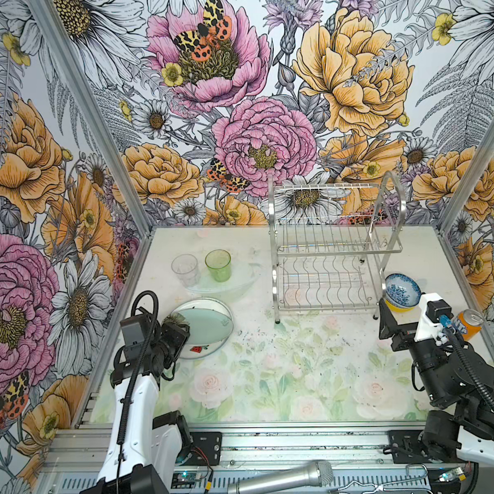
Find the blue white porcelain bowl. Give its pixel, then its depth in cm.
(401, 290), 100.6 cm
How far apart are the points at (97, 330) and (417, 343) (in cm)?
90.0
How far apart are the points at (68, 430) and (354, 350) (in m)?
0.800
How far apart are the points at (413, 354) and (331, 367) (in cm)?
34.4
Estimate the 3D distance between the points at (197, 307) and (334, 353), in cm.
44.2
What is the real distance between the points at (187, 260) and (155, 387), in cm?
51.5
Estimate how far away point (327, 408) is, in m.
0.821
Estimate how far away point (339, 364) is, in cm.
89.3
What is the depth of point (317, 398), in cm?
83.7
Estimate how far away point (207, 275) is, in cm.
106.6
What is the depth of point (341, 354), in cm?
91.1
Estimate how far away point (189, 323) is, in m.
0.912
